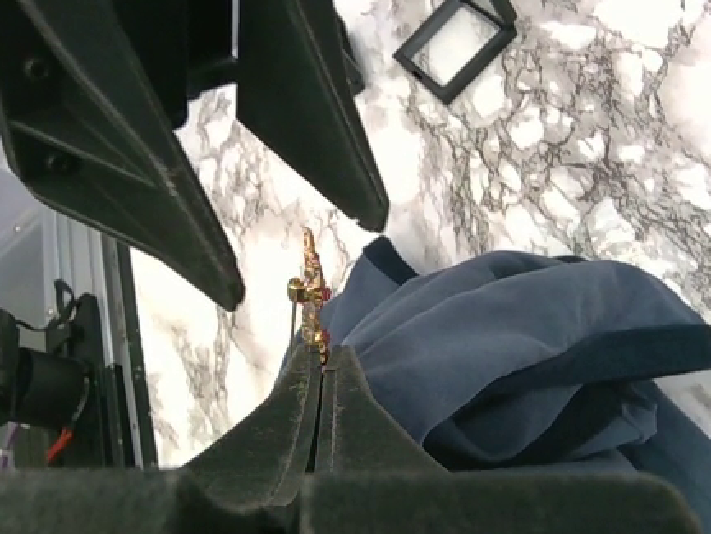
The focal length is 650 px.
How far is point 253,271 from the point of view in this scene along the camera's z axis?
510 mm

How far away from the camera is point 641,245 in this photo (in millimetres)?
347

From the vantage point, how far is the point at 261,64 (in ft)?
0.676

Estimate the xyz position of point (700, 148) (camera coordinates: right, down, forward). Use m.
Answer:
(0.186, -0.064, 0.347)

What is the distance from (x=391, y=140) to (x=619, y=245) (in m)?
0.189

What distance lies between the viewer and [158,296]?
1.864 ft

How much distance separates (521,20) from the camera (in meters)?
0.448

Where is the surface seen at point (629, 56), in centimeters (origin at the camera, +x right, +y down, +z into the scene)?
(16.7, -12.8, 39.1)

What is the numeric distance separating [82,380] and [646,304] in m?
0.467

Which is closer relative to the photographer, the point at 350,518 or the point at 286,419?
the point at 350,518

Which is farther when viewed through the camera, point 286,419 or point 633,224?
point 633,224

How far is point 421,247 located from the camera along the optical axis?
42.8cm

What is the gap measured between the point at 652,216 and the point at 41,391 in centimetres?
47.2

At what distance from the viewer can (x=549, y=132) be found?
403 millimetres

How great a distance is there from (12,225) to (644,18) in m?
0.707

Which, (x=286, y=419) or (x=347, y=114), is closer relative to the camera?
(x=286, y=419)

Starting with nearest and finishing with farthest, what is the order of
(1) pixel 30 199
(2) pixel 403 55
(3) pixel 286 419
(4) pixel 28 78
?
(3) pixel 286 419
(4) pixel 28 78
(2) pixel 403 55
(1) pixel 30 199

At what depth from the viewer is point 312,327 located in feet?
0.470

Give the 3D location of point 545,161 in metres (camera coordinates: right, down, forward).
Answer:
(0.117, -0.065, 0.397)

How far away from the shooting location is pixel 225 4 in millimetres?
214

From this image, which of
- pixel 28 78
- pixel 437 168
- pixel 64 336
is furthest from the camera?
pixel 64 336

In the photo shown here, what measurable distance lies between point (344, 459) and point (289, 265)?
41.0 cm

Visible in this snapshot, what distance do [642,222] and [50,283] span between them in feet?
1.900
